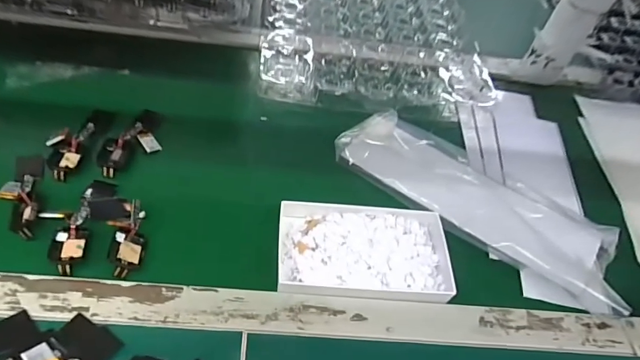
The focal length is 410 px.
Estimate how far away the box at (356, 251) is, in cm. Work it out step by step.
Endpoints: (278, 247), (450, 259)
Actual size ~ 18.3 cm
Size in pixels = sqrt((450 - 278)**2 + (259 - 247)**2) = 172 px
Depth = focal length * actual size / size in pixels = 410 * 18.3 / 172 = 43.6 cm
